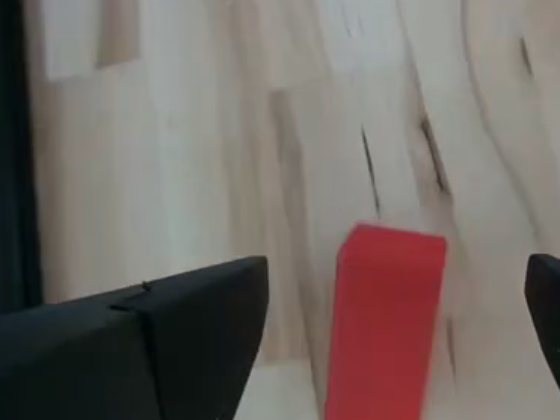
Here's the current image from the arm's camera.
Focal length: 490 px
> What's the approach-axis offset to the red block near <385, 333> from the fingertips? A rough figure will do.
About 2 centimetres along the axis.
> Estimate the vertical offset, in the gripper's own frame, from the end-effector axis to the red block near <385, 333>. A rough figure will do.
It's 3 centimetres down in the gripper's frame.
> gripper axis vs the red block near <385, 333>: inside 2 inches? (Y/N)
Y
